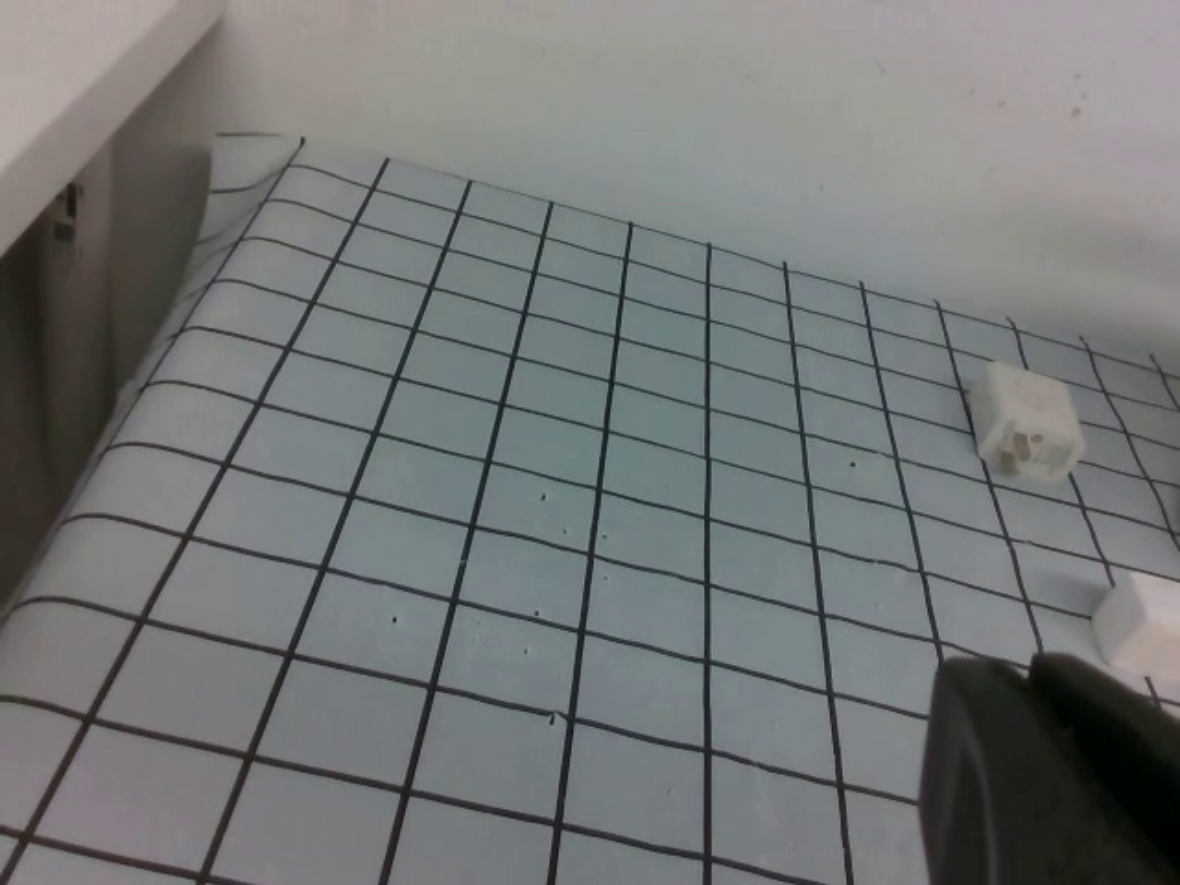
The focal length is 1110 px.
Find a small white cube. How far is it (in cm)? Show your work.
Location: (1144, 618)
Endpoints: (1135, 574), (1135, 673)
Span in the image = 673 - 574 = 99 px
Physical span ≈ 4.4 cm
Distance from the camera = focal length * physical span / span in the image = 1110 * 4.4 / 99 = 49.3 cm
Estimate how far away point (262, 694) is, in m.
0.37
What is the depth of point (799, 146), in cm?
67.3
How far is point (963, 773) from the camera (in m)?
0.10
